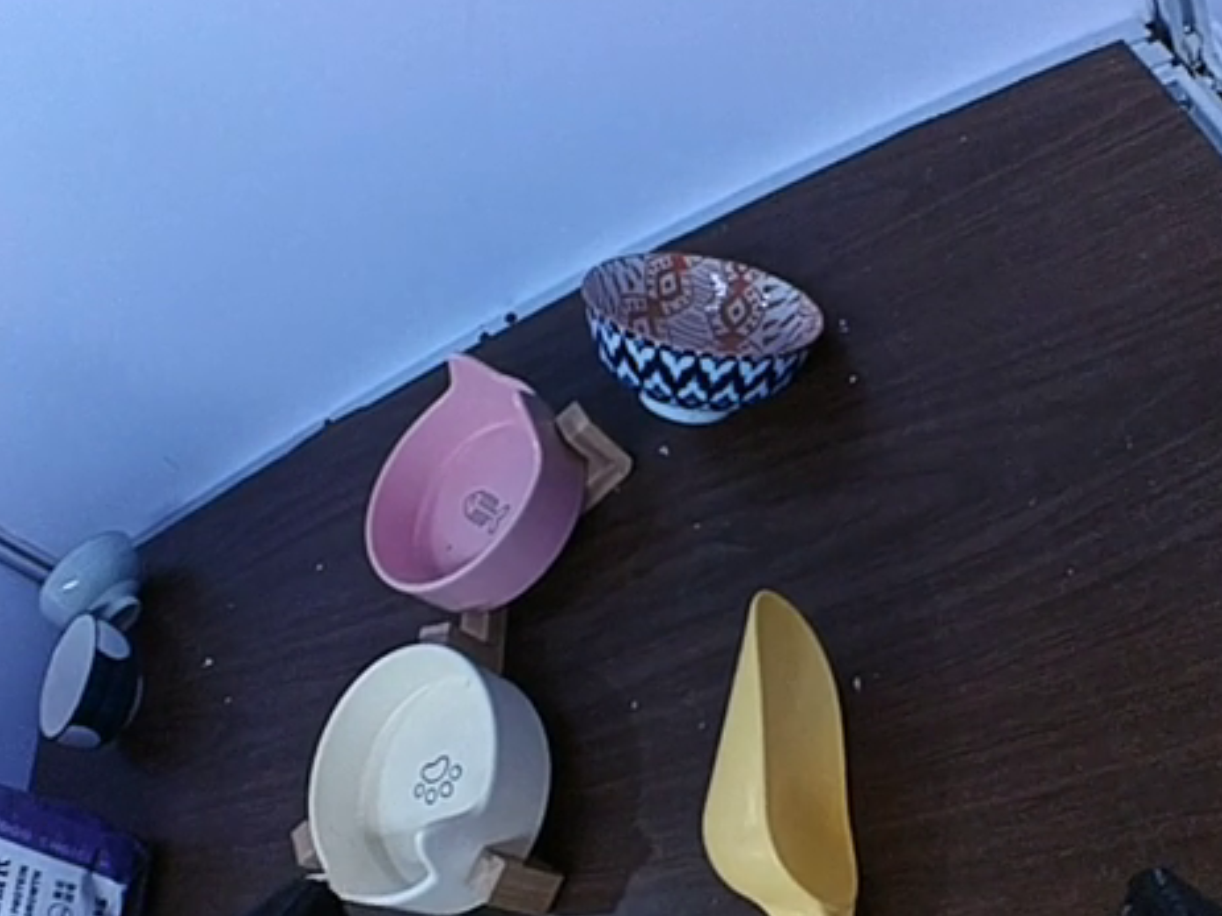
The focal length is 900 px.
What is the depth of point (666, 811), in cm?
35.9
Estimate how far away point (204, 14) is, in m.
0.422
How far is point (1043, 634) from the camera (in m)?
0.320
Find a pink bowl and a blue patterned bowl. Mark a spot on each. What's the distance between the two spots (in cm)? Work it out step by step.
Pink bowl: at (476, 505), depth ~ 48.0 cm
Blue patterned bowl: at (735, 323), depth ~ 47.6 cm
Offset in the image plane ~ 17.2 cm
Depth offset = 48.0 - 47.6 = 0.4 cm
Distance = sqrt(offset in the image plane**2 + depth offset**2) = sqrt(17.2**2 + 0.4**2) = 17.2 cm
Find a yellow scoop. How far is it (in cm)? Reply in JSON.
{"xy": [774, 817], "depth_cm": 28.0}
